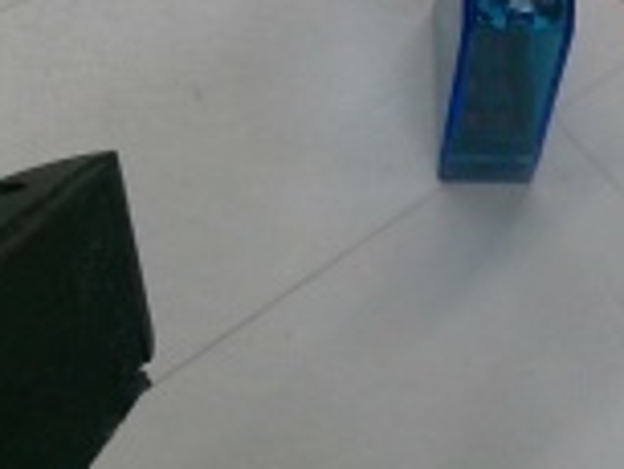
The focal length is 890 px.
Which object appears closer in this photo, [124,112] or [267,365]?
[267,365]

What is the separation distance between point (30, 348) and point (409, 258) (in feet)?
0.358

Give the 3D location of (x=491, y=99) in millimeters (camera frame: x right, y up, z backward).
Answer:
(33, 25, -161)

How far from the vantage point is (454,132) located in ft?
0.559

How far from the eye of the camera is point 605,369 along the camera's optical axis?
0.546 ft

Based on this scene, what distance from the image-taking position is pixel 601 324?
17.0 cm

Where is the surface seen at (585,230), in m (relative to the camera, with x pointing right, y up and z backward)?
(0.057, 0.001, -0.180)

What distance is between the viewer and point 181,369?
0.563ft

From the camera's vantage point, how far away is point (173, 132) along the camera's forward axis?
0.195 m

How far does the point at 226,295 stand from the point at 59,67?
0.211ft

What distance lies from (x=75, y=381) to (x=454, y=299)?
103 millimetres

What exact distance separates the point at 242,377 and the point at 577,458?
0.064m

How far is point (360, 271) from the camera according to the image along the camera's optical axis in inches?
7.02

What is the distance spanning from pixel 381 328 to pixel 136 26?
88mm

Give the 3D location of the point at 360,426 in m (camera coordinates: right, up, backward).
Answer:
(0.009, -0.036, -0.165)

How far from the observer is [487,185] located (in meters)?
0.186

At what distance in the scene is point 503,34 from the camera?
14.5 cm

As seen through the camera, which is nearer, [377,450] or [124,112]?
[377,450]

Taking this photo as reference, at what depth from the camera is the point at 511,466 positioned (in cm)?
15.9

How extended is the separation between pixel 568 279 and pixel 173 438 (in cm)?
8.2
